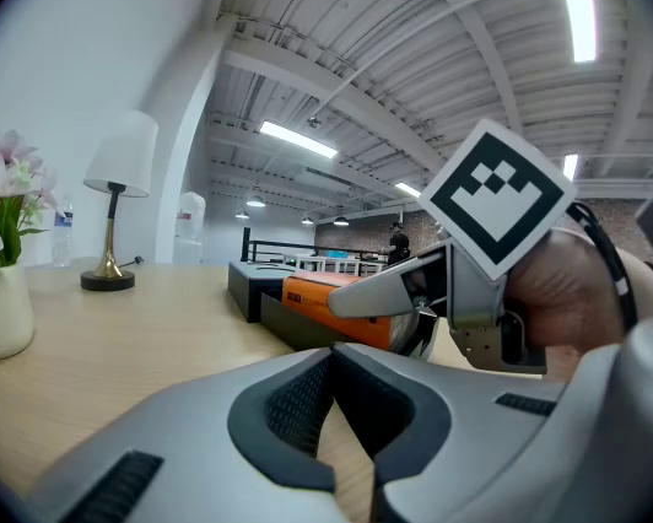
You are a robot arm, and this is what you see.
Say the depth of the surface at x=224, y=129. Use centimetres. Digits only. 247
Give a pixel on any container, and its distance along the optical axis in centimetres. x=258, y=280, 28cm
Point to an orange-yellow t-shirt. Not in the image.
